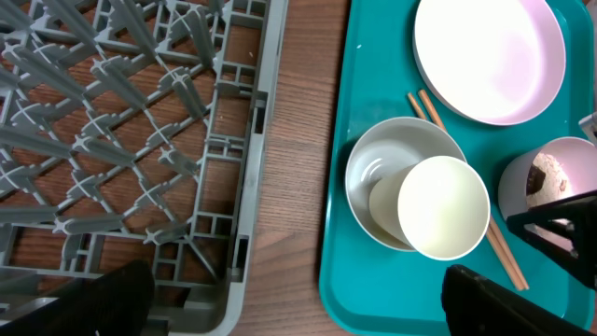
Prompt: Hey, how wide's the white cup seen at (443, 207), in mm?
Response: about 80 mm

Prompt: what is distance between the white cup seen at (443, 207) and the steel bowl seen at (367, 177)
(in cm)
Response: about 8.9 cm

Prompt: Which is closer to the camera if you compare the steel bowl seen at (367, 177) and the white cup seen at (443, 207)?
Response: the white cup

